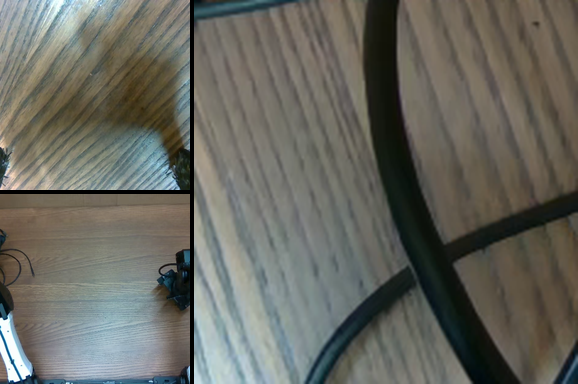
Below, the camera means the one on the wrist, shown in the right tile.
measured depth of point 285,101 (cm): 20.3
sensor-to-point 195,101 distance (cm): 20.9
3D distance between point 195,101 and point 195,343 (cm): 6.2
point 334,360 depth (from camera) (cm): 19.6
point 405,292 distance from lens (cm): 19.7
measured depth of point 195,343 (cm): 21.1
